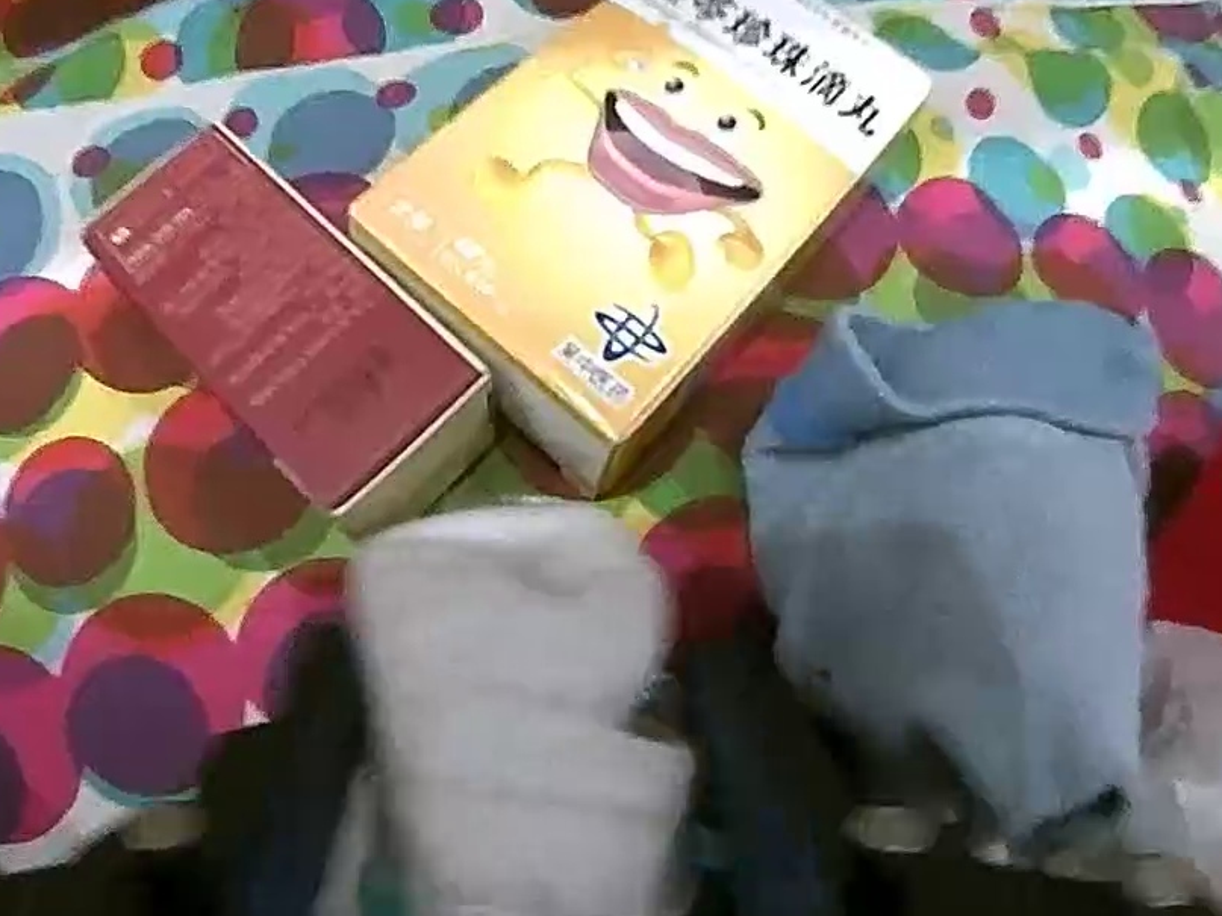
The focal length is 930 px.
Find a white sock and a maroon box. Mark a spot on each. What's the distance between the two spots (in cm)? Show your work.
White sock: at (527, 719), depth ≈ 9.4 cm
Maroon box: at (285, 326), depth ≈ 12.2 cm
Gap across the image ≈ 5.5 cm
Depth gap = 12.2 − 9.4 = 2.8 cm
Distance = √(gap across the image² + depth gap²) = √(5.5² + 2.8²) = 6.2 cm
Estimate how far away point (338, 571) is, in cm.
13.9
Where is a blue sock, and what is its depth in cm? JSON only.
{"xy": [966, 538], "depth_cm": 10.1}
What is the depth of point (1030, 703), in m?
0.086
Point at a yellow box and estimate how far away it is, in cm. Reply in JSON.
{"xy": [648, 190], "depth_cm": 12.9}
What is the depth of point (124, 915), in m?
0.064
